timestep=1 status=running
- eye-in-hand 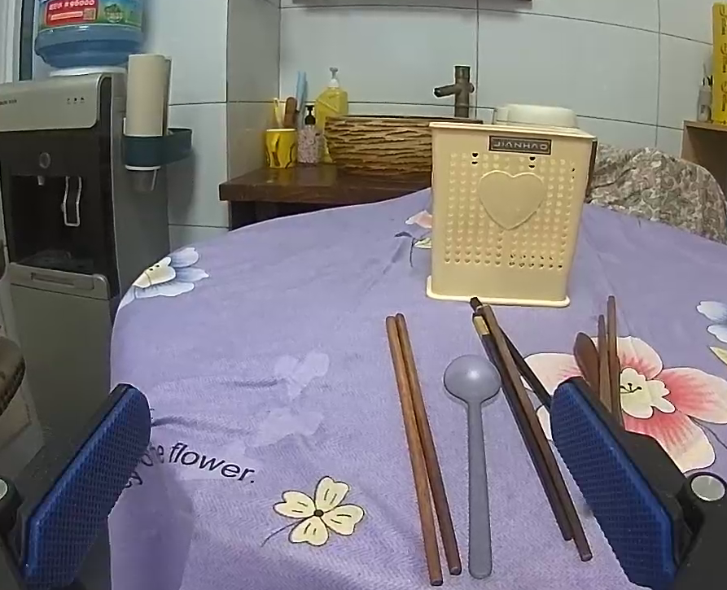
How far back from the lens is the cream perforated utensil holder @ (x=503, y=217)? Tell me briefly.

16.0 inches or so.

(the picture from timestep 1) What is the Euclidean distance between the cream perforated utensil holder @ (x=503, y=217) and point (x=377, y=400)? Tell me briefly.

~7.9 inches

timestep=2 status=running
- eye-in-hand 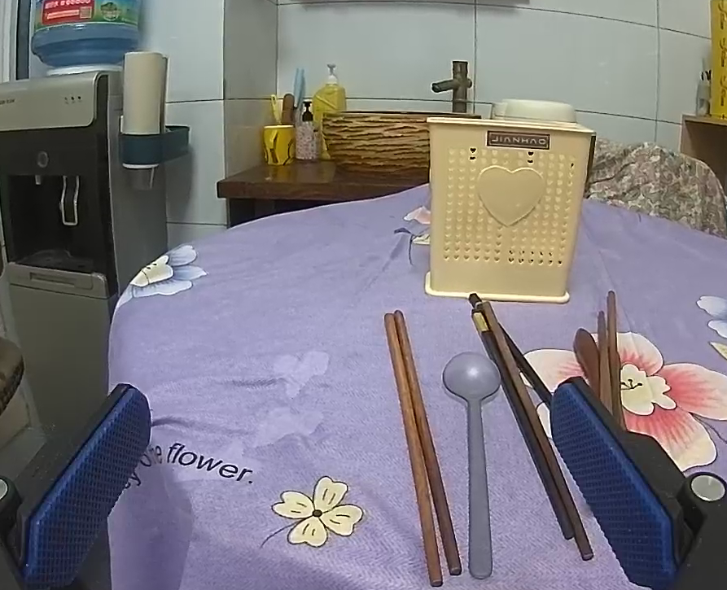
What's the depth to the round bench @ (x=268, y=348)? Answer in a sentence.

The depth is 13.7 inches.

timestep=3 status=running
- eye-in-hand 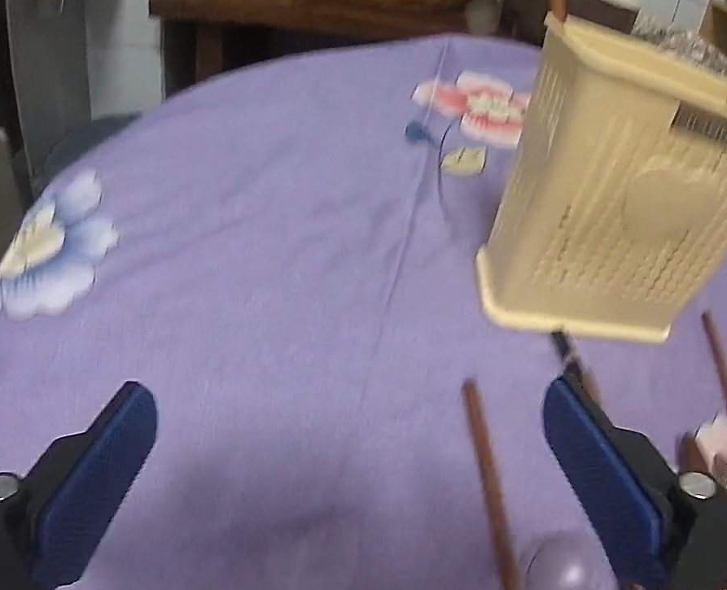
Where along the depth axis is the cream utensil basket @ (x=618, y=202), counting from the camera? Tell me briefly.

Somewhere near 8.1 inches.

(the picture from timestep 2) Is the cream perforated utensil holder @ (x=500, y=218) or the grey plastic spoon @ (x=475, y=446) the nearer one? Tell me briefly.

The grey plastic spoon, I think.

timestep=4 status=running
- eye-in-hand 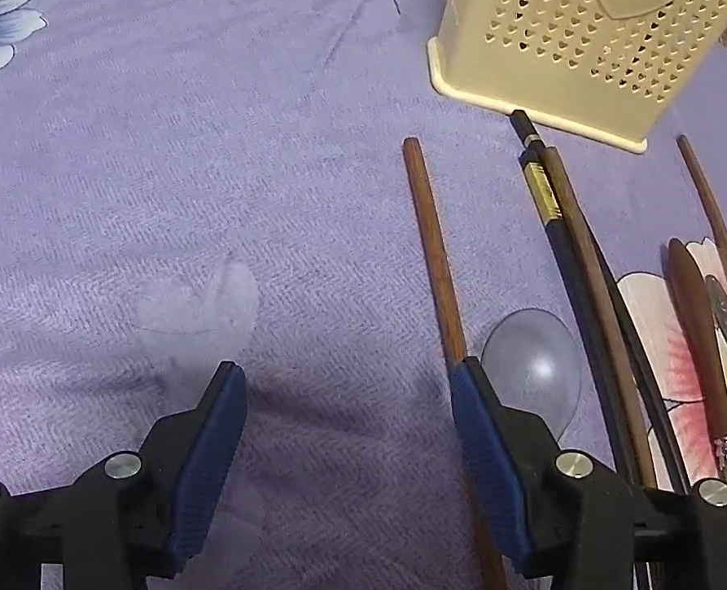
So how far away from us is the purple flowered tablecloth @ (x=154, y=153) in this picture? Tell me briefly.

About 6.7 inches.

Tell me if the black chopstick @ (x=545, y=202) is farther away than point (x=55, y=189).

Yep.

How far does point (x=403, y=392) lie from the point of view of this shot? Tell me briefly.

Roughly 5.6 inches from the viewpoint.

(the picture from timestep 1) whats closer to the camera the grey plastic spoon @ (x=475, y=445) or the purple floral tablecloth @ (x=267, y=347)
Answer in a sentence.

The grey plastic spoon is closer to the camera.

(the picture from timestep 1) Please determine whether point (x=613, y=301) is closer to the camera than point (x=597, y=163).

Yep.

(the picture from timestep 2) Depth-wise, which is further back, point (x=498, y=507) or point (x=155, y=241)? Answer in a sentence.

Point (x=155, y=241) is deeper.

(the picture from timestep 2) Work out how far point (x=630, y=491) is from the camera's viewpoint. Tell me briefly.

Around 2.9 inches.

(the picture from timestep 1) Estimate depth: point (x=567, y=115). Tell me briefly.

35.7 inches.

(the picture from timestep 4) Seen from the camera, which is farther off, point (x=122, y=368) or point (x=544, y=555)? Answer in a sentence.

The more distant is point (x=122, y=368).

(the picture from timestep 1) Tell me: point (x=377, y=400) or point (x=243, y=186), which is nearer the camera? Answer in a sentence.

Point (x=377, y=400) is nearer the lens.

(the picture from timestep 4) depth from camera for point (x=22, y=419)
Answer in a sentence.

Its depth is about 4.3 inches.

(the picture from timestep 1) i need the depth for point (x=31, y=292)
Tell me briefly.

Approximately 37.8 inches.

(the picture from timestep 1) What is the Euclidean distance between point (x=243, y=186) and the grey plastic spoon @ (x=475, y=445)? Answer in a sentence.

My estimate is 35.7 inches.

